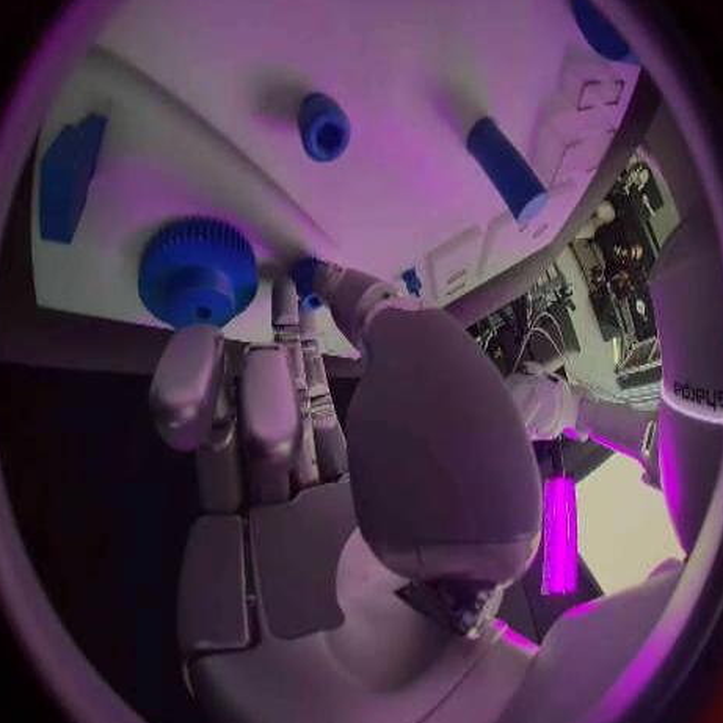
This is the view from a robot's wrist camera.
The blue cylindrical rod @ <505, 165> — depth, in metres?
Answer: ~0.056 metres
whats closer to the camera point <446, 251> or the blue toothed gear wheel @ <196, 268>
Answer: The blue toothed gear wheel @ <196, 268>
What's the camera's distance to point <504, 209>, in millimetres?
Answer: ~140 millimetres
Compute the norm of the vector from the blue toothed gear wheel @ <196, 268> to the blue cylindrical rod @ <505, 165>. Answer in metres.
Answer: ~0.129 metres
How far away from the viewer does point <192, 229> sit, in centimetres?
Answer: ~6.2 centimetres
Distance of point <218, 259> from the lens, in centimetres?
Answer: ~7.5 centimetres
